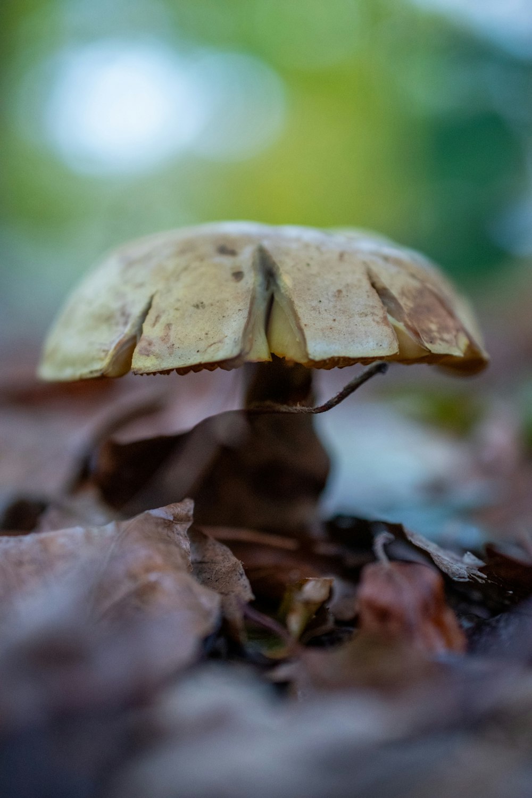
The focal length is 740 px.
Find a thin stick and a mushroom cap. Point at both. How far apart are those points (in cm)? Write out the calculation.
Thin stick: pixel (329, 402), depth ≈ 11.9 cm
Mushroom cap: pixel (259, 305), depth ≈ 11.8 cm
Difference across the image ≈ 1.9 cm
Depth difference = 11.9 - 11.8 = 0.1 cm
Total distance = sqrt(difference across the image^2 + depth difference^2) = sqrt(1.9^2 + 0.1^2) = 1.9 cm
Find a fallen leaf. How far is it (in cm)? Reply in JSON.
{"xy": [222, 472], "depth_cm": 14.6}
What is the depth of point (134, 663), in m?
0.082
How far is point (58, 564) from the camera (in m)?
0.101
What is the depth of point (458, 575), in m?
0.114
